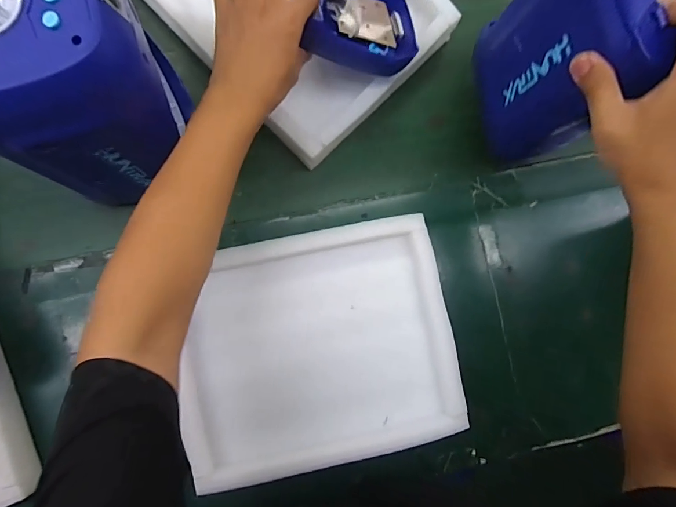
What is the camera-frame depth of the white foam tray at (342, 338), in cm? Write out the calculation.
Opposite edges: (179, 385), (452, 327)
Real span parallel to the image plane ≈ 36.5 cm
Span in the image = √((452 - 179)² + (385 - 327)²) = 279 px
Focal length ≈ 370 px
Depth = focal length · real span / span in the image = 370 · 36.5 / 279 = 48.4 cm
